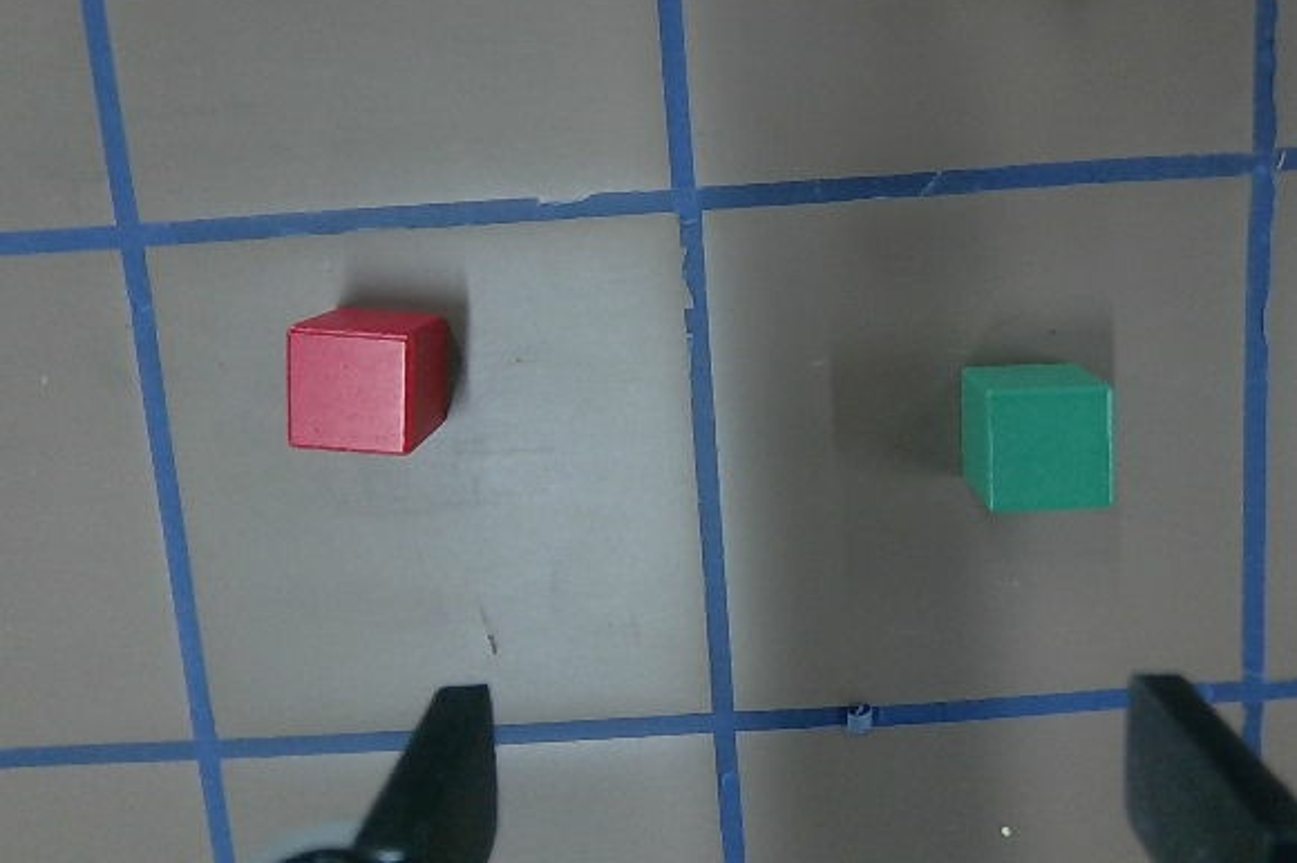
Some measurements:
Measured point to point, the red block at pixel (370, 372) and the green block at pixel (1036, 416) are twenty-six centimetres apart.
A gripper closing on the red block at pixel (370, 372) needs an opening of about seven centimetres.
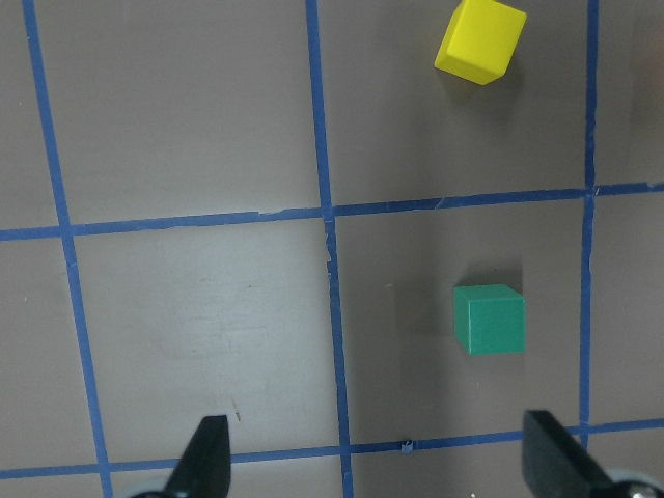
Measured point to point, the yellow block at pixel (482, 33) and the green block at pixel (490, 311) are twenty-two centimetres apart.
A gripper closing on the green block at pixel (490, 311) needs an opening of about six centimetres.
